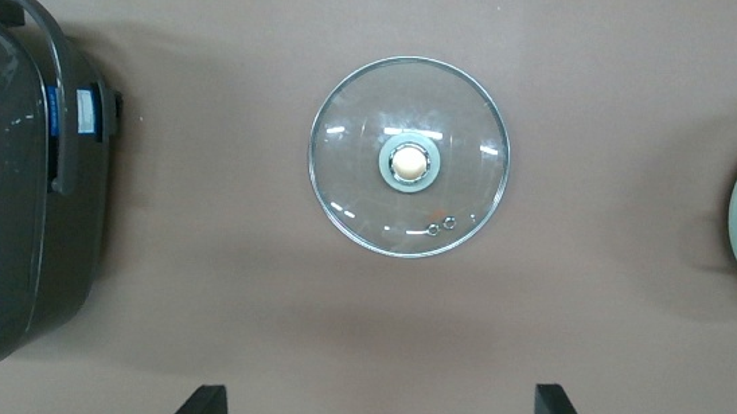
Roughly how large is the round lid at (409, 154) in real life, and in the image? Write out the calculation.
Real span ≈ 24.0 cm
Opposite edges: (409, 57), (409, 257)
Span in pixels = 257 − 57 = 200 px
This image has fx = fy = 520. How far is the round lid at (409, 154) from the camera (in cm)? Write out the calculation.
Depth = focal length × real span ÷ span in pixels = 520 × 24.0 ÷ 200 = 62.4 cm
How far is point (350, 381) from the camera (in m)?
0.662
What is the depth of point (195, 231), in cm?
63.6
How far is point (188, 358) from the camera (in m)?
0.657
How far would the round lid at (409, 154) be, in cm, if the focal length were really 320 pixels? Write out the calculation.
Depth = focal length × real span ÷ span in pixels = 320 × 24.0 ÷ 200 = 38.4 cm
